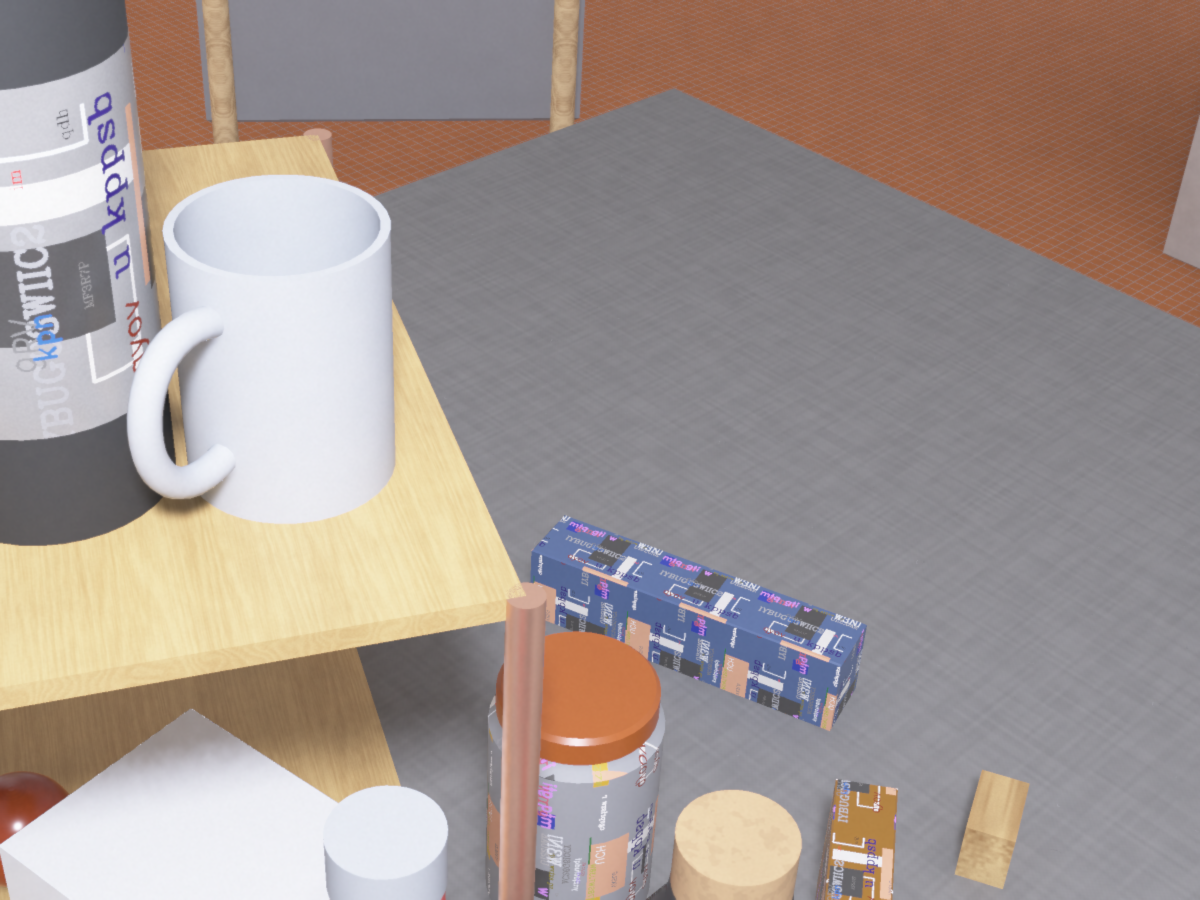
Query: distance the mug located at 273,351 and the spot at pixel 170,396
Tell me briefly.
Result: About 0.107 meters, straight-line.
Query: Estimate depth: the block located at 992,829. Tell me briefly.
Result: 0.795 meters or so.
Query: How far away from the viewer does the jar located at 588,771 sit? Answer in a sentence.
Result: The jar located at 588,771 sits about 0.707 meters away.
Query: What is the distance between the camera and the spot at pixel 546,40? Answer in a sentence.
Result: I'd say 1.945 meters.
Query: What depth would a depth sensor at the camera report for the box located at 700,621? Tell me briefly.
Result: Looks like 0.890 meters.
